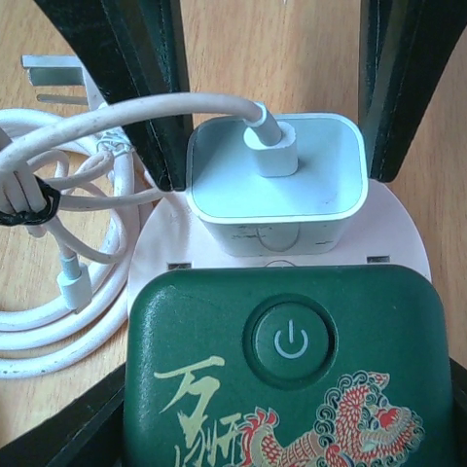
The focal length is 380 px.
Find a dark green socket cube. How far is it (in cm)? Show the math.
Pixel: (266, 367)
Opposite edges: (127, 365), (449, 365)
Size in the image = 449 − 127 = 322 px
True size ≈ 5.3 cm
Depth = focal length × true size / size in the image = 380 × 5.3 / 322 = 6.3 cm
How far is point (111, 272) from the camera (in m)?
0.147
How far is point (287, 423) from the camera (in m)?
0.059
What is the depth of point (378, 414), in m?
0.060
